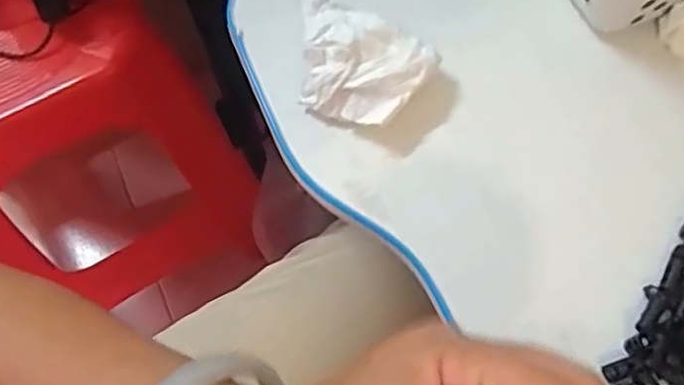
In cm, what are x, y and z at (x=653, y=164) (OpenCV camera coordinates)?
(17.2, -1.5, 36.5)

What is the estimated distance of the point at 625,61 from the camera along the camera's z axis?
0.390 m

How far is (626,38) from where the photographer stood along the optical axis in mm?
394

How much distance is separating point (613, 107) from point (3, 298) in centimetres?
32.5

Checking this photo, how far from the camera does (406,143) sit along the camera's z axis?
375 millimetres

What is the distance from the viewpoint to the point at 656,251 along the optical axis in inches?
13.42

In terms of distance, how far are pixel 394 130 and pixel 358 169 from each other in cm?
3.1

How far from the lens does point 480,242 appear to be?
13.88 inches

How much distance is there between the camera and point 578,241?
0.350m

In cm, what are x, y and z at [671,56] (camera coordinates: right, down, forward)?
(19.4, -7.9, 39.4)

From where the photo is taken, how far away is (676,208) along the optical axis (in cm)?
35.0

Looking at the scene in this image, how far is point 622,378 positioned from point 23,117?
1.775 ft

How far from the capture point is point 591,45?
391 mm

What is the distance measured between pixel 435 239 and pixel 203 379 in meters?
0.158

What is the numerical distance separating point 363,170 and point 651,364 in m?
0.175

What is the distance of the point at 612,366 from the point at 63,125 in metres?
0.528

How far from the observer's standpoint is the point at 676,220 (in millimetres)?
348

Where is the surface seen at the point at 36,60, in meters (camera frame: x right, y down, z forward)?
(-0.273, -0.117, 0.636)
